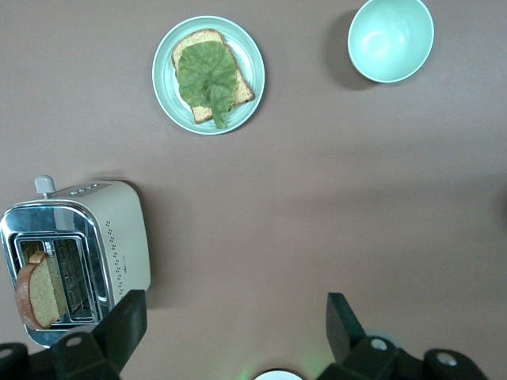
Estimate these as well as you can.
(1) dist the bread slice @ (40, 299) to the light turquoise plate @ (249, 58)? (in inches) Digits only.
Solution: 19.9
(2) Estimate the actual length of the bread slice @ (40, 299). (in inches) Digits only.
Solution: 4.4
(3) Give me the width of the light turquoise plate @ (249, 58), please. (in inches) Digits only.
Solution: 7.8
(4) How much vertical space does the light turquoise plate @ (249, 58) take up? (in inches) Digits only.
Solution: 0.8
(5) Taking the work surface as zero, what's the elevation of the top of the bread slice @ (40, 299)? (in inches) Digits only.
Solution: 8.9
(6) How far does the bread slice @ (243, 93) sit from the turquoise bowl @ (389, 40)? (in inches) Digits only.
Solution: 10.5
